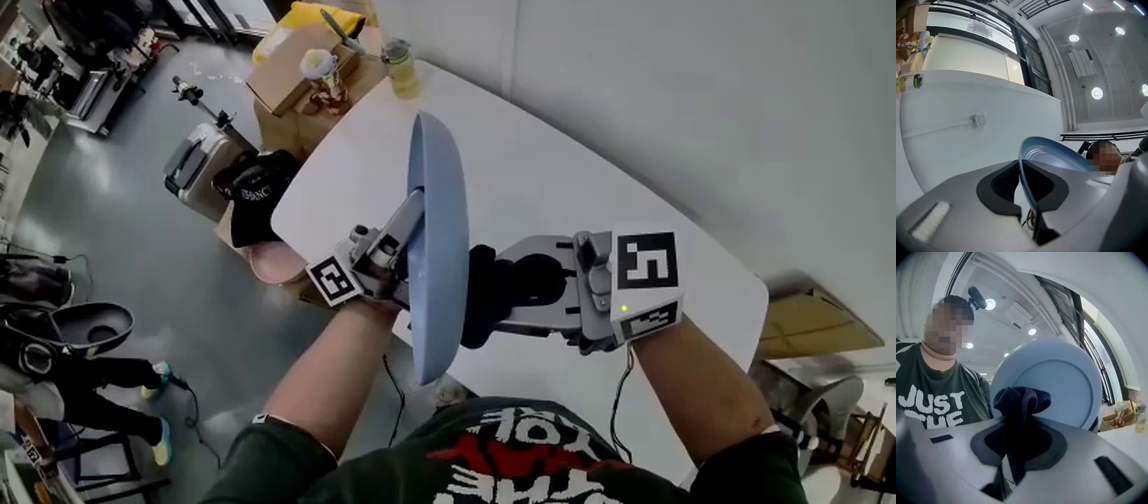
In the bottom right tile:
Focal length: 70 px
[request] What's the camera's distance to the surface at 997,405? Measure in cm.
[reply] 8.9 cm
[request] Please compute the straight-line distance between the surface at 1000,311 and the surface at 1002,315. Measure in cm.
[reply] 24.5 cm
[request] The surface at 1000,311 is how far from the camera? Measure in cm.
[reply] 294.7 cm
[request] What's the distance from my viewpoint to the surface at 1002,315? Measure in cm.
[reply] 317.1 cm
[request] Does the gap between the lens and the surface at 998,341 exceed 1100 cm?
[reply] No
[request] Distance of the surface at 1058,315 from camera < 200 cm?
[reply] No
